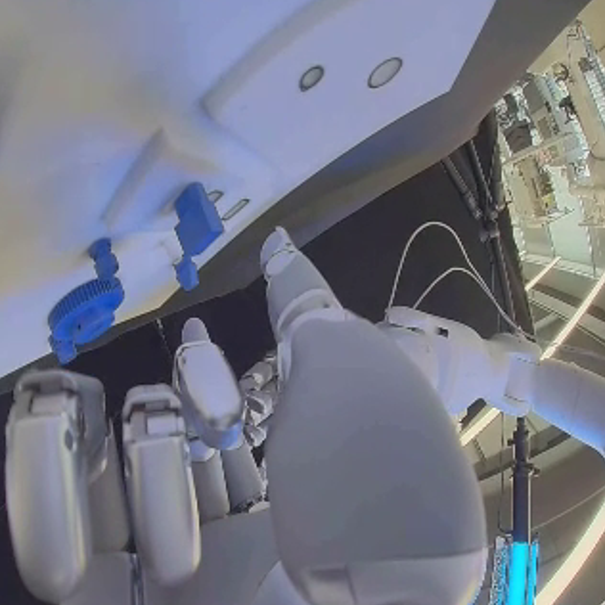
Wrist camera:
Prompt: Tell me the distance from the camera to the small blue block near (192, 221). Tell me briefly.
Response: Roughly 12.3 centimetres.

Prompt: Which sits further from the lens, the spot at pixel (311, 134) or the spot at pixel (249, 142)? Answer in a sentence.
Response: I'd go with the spot at pixel (311, 134).

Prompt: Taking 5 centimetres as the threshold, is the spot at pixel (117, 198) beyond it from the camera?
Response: Yes.

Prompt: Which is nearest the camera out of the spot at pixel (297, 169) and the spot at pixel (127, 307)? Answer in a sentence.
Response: It looks like the spot at pixel (297, 169) is nearer.

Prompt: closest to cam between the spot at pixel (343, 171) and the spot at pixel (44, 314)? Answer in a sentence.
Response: The spot at pixel (44, 314) is closer to the camera.

